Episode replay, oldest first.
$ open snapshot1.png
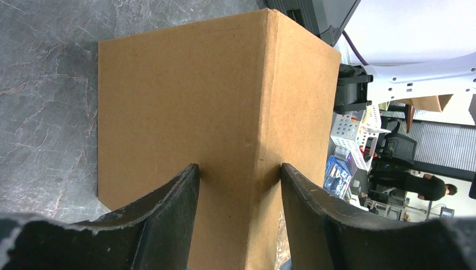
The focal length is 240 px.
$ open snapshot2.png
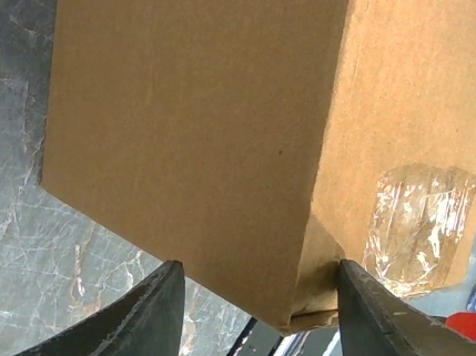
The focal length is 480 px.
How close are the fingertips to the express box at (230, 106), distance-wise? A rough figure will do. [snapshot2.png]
2 inches.

